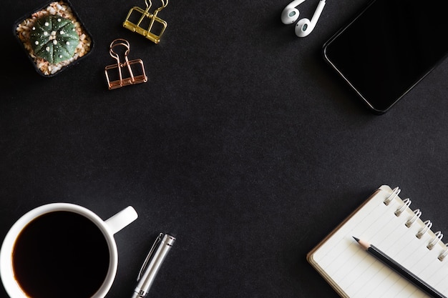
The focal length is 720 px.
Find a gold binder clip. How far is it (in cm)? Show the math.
Position in the image: (124, 68)
Edge pixels: (116, 39), (129, 84)
Size in the image = sqrt((129 - 116)**2 + (84 - 39)**2) = 47 px
Actual size ~ 3.9 cm
Distance = focal length * actual size / size in the image = 720 * 3.9 / 47 = 59.7 cm
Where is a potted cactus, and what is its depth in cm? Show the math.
Position in the image: (54, 38)
Edge pixels: (32, 26), (74, 51)
Size in the image = sqrt((74 - 32)**2 + (51 - 26)**2) = 49 px
Actual size ~ 3.8 cm
Distance = focal length * actual size / size in the image = 720 * 3.8 / 49 = 55.8 cm
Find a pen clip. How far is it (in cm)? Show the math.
Position in the image: (149, 256)
Edge pixels: (137, 280), (161, 233)
Size in the image = sqrt((161 - 137)**2 + (280 - 233)**2) = 53 px
Actual size ~ 4.5 cm
Distance = focal length * actual size / size in the image = 720 * 4.5 / 53 = 61.1 cm
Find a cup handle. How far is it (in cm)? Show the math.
Position in the image: (122, 219)
Edge pixels: (109, 228), (135, 211)
Size in the image = sqrt((135 - 109)**2 + (228 - 211)**2) = 31 px
Actual size ~ 2.4 cm
Distance = focal length * actual size / size in the image = 720 * 2.4 / 31 = 55.7 cm
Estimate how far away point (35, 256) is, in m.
0.564
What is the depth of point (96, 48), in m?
0.600
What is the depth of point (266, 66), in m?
0.614
